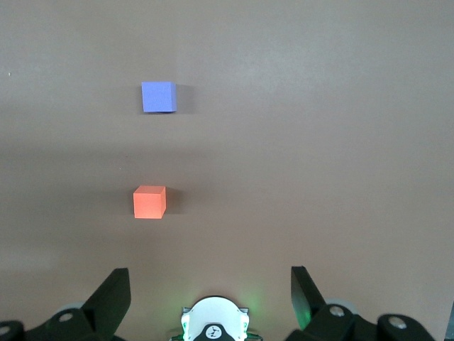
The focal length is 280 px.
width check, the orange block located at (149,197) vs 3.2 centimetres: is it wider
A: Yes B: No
A
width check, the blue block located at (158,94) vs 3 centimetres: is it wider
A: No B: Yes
B
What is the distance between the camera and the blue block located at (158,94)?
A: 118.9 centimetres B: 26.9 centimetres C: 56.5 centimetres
C
